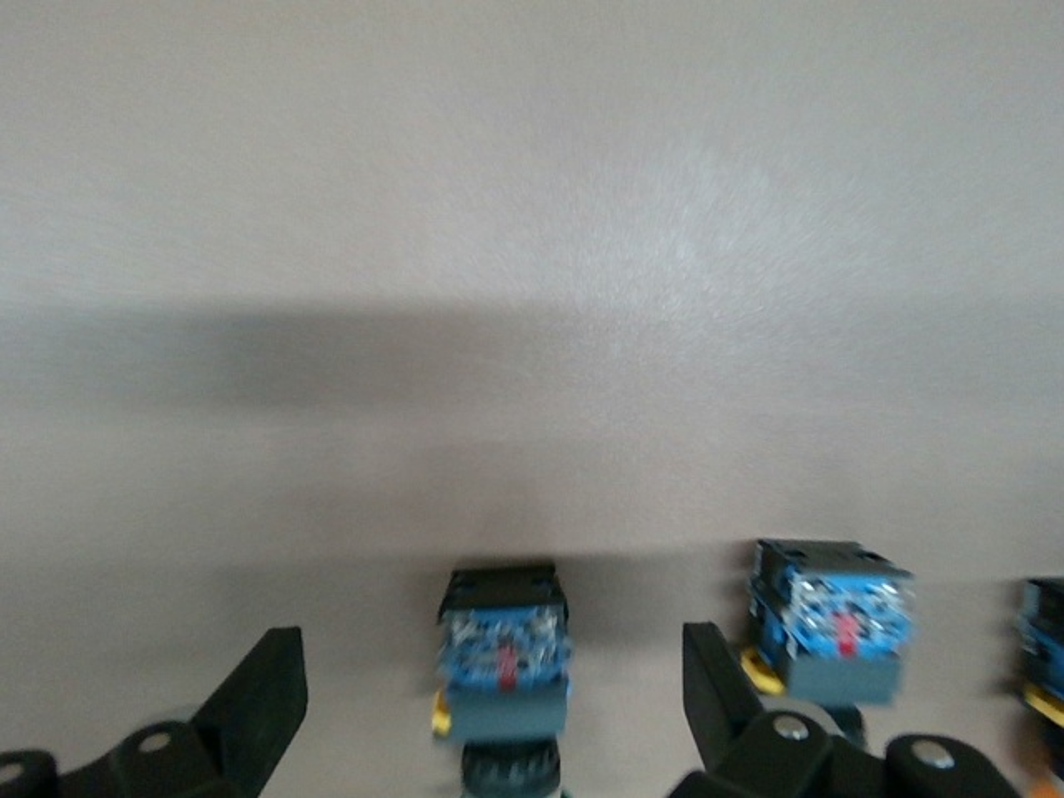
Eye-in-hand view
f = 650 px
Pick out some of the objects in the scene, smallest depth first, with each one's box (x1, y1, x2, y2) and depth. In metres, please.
blue toy truck: [432, 564, 572, 798]; 0.167 m
blue toy truck: [743, 539, 913, 707]; 0.171 m

